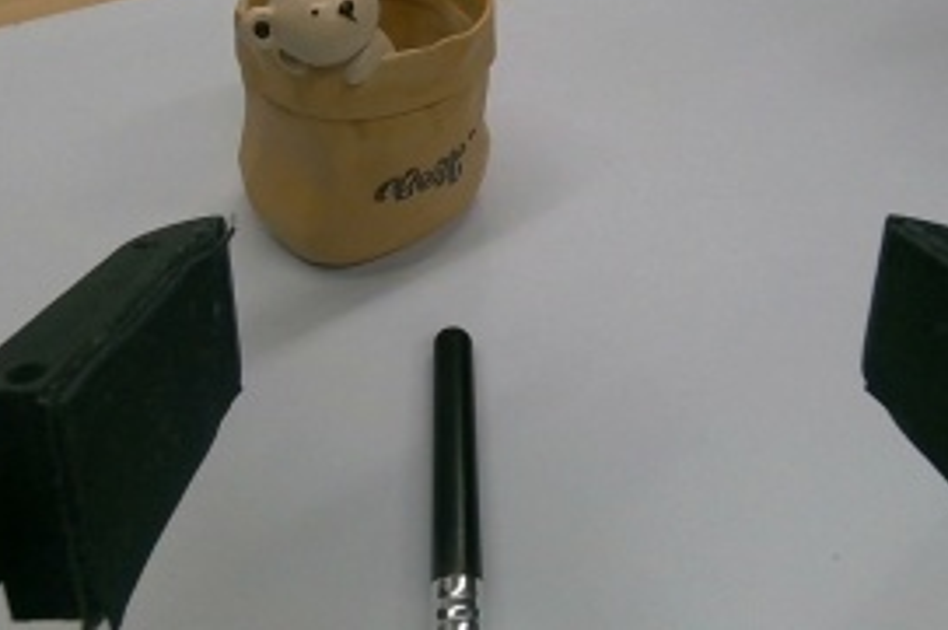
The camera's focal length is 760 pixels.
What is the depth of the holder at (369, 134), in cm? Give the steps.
Actual span ≈ 7.6 cm
Edge pixels: (236, 47), (494, 47)
Span in pixels = 494 − 236 = 258 px
Depth = focal length × actual span ÷ span in pixels = 760 × 7.6 ÷ 258 = 22.4 cm
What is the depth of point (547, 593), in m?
0.182
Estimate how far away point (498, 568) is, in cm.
18.5
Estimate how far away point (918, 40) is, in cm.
39.0
